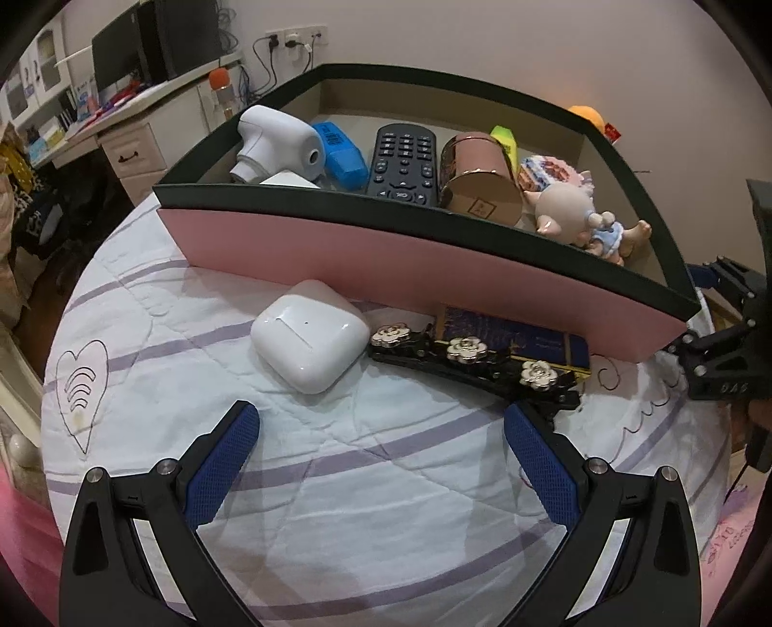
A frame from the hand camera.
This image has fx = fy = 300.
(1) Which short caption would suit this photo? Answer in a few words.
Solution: Open gripper facing a box of trinkets
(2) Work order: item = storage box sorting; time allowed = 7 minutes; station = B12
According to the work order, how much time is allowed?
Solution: The time allowed is 7 minutes.
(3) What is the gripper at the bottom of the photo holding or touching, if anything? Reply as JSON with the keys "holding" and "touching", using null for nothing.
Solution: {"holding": null, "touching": null}
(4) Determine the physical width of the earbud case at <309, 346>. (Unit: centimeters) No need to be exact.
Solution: 4
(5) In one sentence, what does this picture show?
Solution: An open gripper faces a white-covered surface with a white earbud case, a dark flower-decorated hair clip and a pink and dark green box full of small items, in a room with a desk behind.
